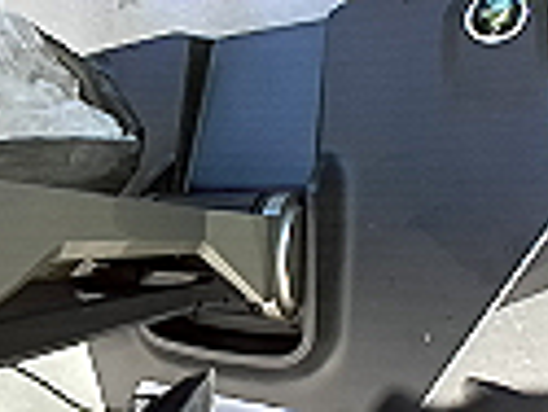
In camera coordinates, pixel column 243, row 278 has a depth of 0.318 m.
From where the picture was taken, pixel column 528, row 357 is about 0.586 m away.
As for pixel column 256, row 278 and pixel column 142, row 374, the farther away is pixel column 142, row 374.
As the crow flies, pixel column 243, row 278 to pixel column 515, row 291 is 0.245 m.
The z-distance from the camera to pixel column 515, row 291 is 0.351 m.
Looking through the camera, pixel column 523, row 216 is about 0.343 m away.
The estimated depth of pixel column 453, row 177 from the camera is 0.372 m.
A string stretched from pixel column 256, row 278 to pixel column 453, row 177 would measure 0.210 m.
